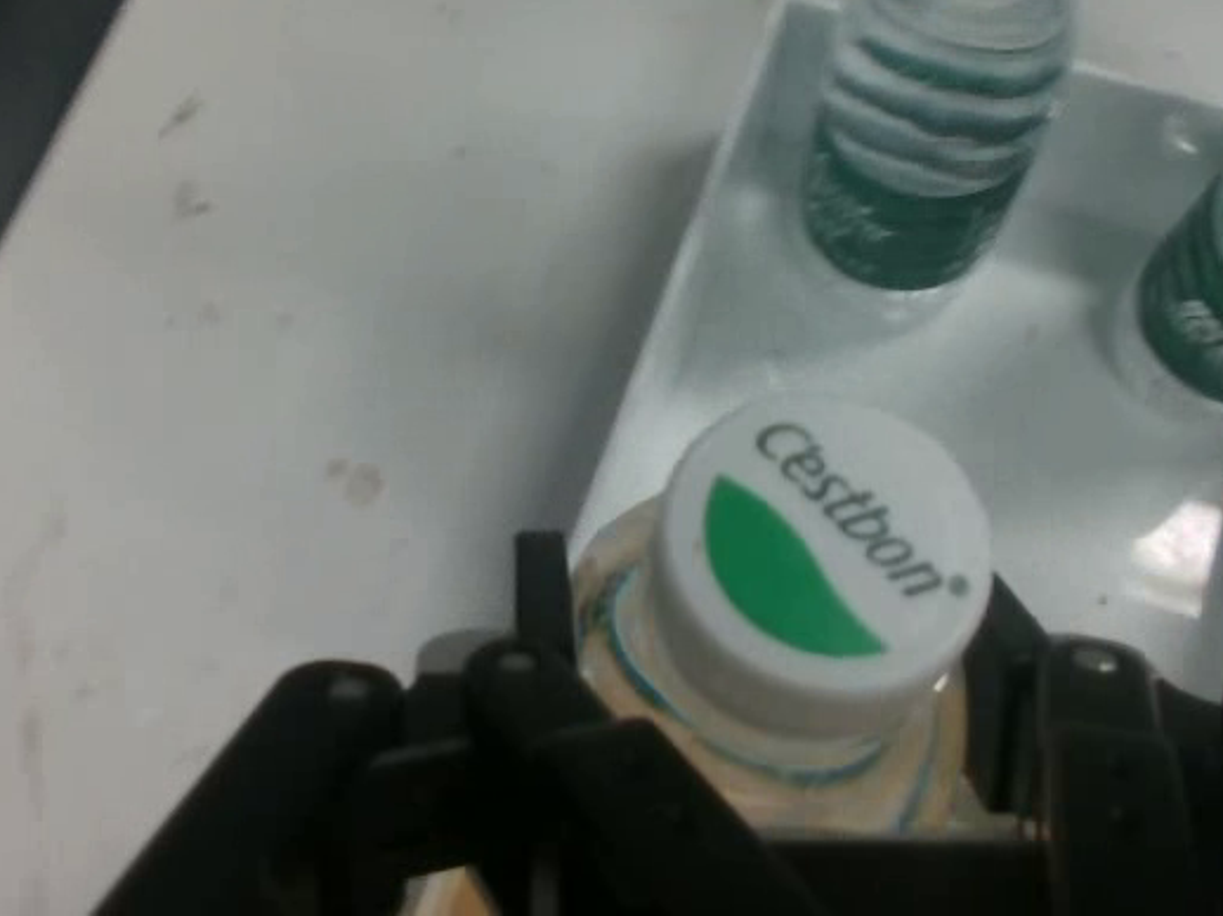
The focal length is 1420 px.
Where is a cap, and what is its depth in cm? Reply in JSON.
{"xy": [820, 555], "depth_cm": 14.4}
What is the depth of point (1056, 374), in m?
0.460
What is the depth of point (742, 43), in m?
0.520
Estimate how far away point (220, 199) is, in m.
0.518
